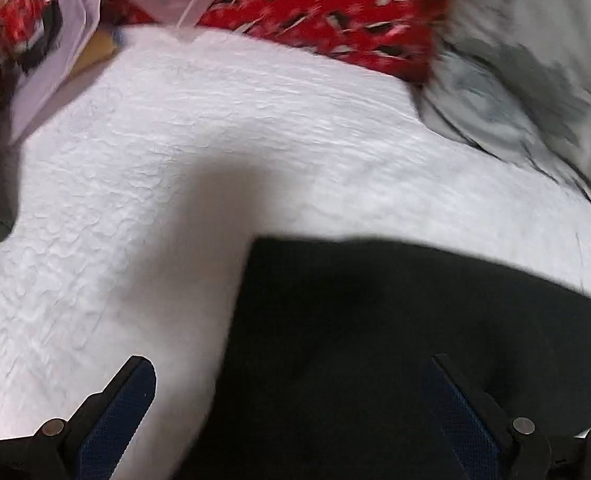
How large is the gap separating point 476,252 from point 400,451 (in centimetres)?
16.4

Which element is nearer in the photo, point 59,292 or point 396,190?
point 59,292

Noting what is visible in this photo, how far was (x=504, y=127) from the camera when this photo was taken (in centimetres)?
25.2

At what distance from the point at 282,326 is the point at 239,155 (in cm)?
14.4

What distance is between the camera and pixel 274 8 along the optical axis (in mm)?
308

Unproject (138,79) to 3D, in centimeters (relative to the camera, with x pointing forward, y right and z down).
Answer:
(30.9, -17.4, -18.4)

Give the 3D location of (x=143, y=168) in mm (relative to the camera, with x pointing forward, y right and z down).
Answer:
(250, -127, -62)

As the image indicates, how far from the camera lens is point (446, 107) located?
262 mm

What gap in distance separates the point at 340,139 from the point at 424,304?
160 mm

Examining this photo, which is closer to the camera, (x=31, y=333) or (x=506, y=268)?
(x=31, y=333)

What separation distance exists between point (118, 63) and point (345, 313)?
1.276ft

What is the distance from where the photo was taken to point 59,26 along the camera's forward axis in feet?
0.82

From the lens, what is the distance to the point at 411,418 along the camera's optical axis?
16.7cm

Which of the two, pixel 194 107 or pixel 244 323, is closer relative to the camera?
pixel 244 323

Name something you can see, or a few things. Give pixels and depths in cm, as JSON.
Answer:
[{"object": "red patterned cushion", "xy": [337, 5], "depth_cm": 28.9}, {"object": "white quilted bedspread", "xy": [158, 199], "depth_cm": 23.6}, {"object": "black knit pants", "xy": [390, 379], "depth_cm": 18.1}]

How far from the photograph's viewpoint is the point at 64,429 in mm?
56

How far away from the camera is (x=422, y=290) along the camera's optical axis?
0.697ft

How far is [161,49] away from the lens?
1.111 ft
